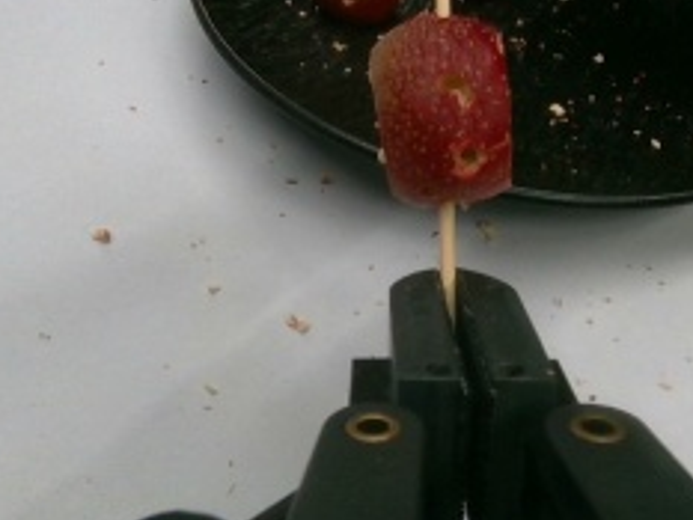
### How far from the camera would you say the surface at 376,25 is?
Maybe 8.2 inches.

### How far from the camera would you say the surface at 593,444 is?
Maybe 2.4 inches.

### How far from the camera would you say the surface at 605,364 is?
Maybe 5.8 inches.

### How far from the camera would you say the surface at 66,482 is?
Maybe 5.0 inches.

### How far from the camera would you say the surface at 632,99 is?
Maybe 7.6 inches.

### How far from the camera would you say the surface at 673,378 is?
Maybe 5.8 inches.

